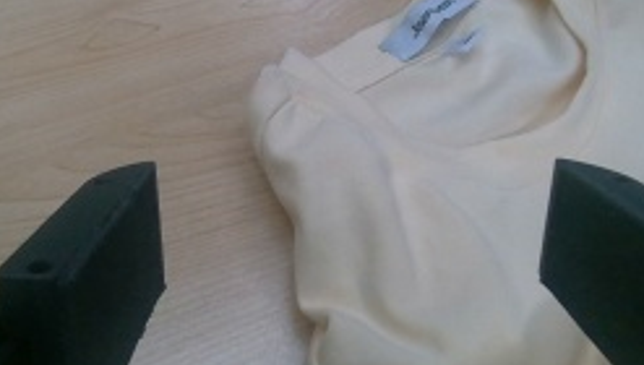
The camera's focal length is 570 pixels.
Checking: how far is point (3, 139) from my camera right now?
Answer: 7.7 inches
Checking: how far is point (426, 183) from my camera right now?
Answer: 8.1 inches
Checking: how far is point (355, 288) from my camera right now?
Answer: 7.1 inches
Checking: how far is point (285, 243) from my camera right now?
Answer: 7.5 inches
Checking: how far is point (509, 324) from my camera right now?
Answer: 7.1 inches
